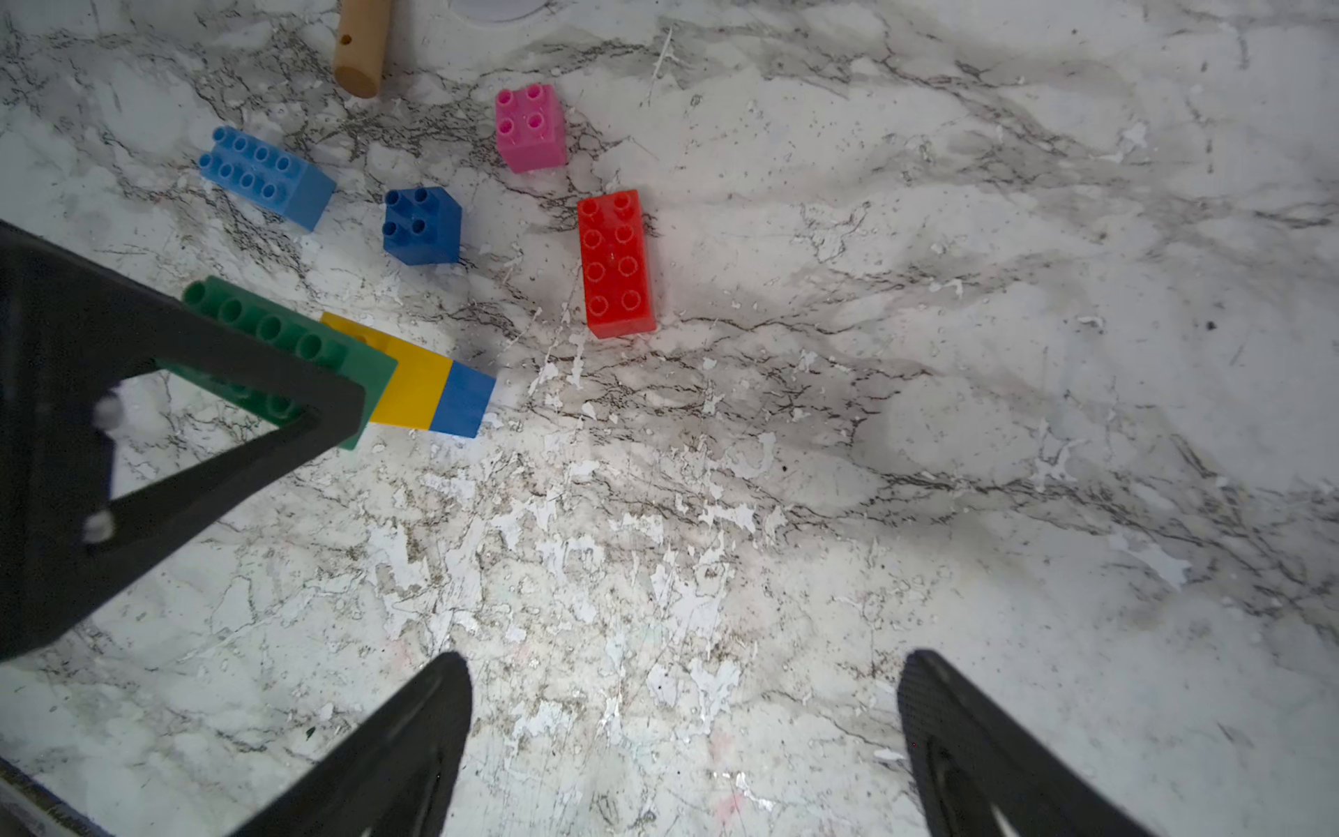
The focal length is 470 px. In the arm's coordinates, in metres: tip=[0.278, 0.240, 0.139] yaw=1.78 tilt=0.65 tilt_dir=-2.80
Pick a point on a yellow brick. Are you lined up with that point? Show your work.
Yellow brick: pixel (406, 408)
Spot straight below the gripper: (702, 582)
Gap right in the image ~ -0.118 m
Gap up in the image ~ 0.069 m
Image right, in the arm's axes = (cos(yaw), sin(yaw)) = (cos(1.78), sin(1.78)) = (-0.208, 0.978)
Image up, in the arm's axes = (-sin(yaw), cos(yaw)) = (-0.978, -0.208)
Move = gap right * image right + gap up * image up = -0.118 * (-0.208, 0.978) + 0.069 * (-0.978, -0.208) = (-0.043, -0.130) m
Target = tip + move = (0.278, 0.240) + (-0.043, -0.130) = (0.235, 0.110) m
Length of the move = sqrt((-0.043)**2 + (-0.130)**2) = 0.137 m
Lined up (within 0.02 m)? 0.137 >= 0.02, so no
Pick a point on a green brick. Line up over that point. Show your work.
Green brick: pixel (258, 321)
Spot straight below the gripper: (702, 582)
Gap right in the image ~ -0.126 m
Gap up in the image ~ 0.082 m
Image right, in the arm's axes = (cos(yaw), sin(yaw)) = (cos(1.78), sin(1.78)) = (-0.208, 0.978)
Image up, in the arm's axes = (-sin(yaw), cos(yaw)) = (-0.978, -0.208)
Move = gap right * image right + gap up * image up = -0.126 * (-0.208, 0.978) + 0.082 * (-0.978, -0.208) = (-0.054, -0.140) m
Target = tip + move = (0.278, 0.240) + (-0.054, -0.140) = (0.224, 0.100) m
Length of the move = sqrt((-0.054)**2 + (-0.140)**2) = 0.150 m
Lined up before moving (within 0.02 m)? 0.150 >= 0.02, so no
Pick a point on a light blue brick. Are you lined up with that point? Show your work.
Light blue brick: pixel (248, 167)
Spot straight below the gripper: (702, 582)
Gap right in the image ~ -0.254 m
Gap up in the image ~ 0.207 m
Image right, in the arm's axes = (cos(yaw), sin(yaw)) = (cos(1.78), sin(1.78)) = (-0.208, 0.978)
Image up, in the arm's axes = (-sin(yaw), cos(yaw)) = (-0.978, -0.208)
Move = gap right * image right + gap up * image up = -0.254 * (-0.208, 0.978) + 0.207 * (-0.978, -0.208) = (-0.150, -0.291) m
Target = tip + move = (0.278, 0.240) + (-0.150, -0.291) = (0.128, -0.051) m
Length of the move = sqrt((-0.150)**2 + (-0.291)**2) = 0.327 m
Lined up (within 0.02 m)? 0.327 >= 0.02, so no
